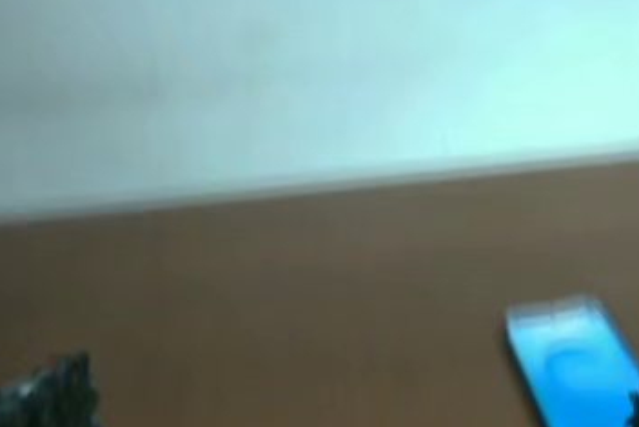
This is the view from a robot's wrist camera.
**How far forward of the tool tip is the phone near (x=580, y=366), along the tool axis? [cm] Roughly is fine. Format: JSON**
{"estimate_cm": 23}

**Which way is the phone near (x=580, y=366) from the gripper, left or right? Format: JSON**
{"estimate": "right"}

